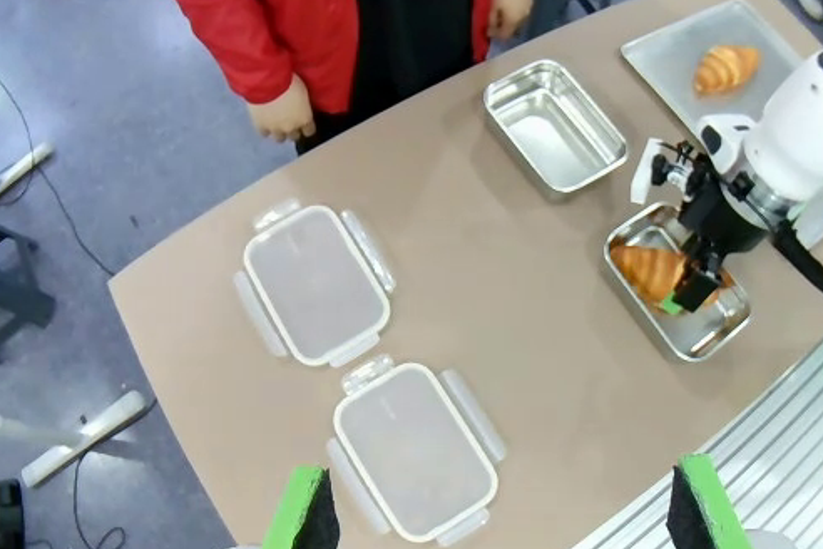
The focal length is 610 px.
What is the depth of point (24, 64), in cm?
170.1
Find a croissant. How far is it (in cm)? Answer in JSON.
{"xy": [728, 66], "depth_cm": 82.4}
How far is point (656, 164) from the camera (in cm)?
57.5
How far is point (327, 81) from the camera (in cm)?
77.6
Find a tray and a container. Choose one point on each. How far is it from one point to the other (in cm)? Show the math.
Tray: pixel (549, 123), depth ≈ 80.8 cm
Container: pixel (415, 446), depth ≈ 67.0 cm
Difference across the image ≈ 44.2 cm
Depth difference = 80.8 - 67.0 = 13.8 cm
Straight-line distance = √(difference across the image² + depth difference²) = √(44.2² + 13.8²) = 46.3 cm
